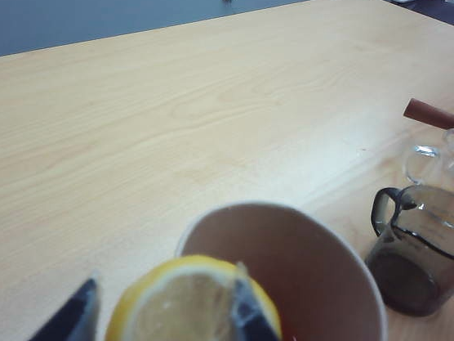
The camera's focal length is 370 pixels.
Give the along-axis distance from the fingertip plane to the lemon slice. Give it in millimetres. 8 mm
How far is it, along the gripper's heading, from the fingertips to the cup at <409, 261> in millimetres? 94 mm
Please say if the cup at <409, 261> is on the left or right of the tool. right
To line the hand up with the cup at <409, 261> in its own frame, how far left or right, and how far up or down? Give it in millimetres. right: 131 mm, then down: 85 mm
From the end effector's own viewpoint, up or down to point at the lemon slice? down
